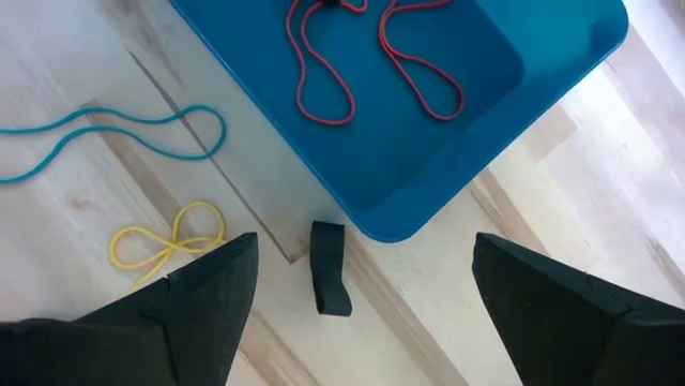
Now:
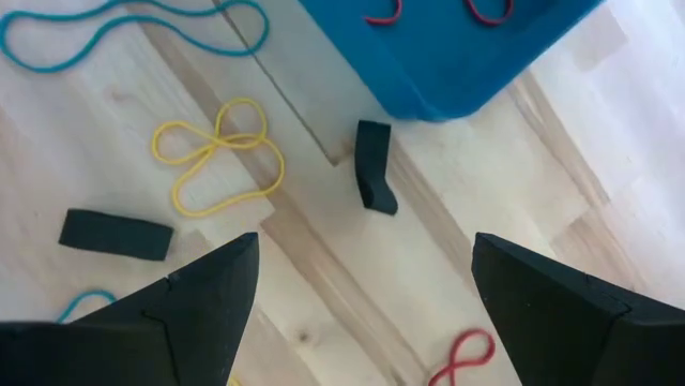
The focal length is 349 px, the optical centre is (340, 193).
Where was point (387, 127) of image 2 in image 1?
[341, 226]
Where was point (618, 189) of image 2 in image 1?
hidden
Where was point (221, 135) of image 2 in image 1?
[178, 239]
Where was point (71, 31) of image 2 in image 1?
[33, 143]
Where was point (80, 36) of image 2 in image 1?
[42, 147]
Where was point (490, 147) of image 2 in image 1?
[447, 238]
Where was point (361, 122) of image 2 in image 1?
[315, 223]
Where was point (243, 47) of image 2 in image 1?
[201, 151]
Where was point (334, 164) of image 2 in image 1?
[291, 261]
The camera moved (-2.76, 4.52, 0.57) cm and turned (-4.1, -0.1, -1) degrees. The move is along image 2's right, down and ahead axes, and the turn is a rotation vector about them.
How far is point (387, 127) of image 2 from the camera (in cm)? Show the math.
Same point in image 1: (341, 226)
Lens distortion: small
With the camera's turn undone = (341, 226) rotated by (4.1, 0.1, 1) degrees = (341, 201)
Parallax in y = 201 − 127 = 74 px
Pixels from centre = 201 − 193 = 8 px
Depth = (focal length × move down − pixels from centre × move ahead) / parallax = (349 × 4.52 − 8 × 0.57) / 74 = (1577.48 − 4.56) / 74 = 1572.92 / 74 = 21.3 cm
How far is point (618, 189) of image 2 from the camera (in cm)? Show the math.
Same point in image 1: hidden, so can't triangulate
Depth by eye ≈ 24.3 cm
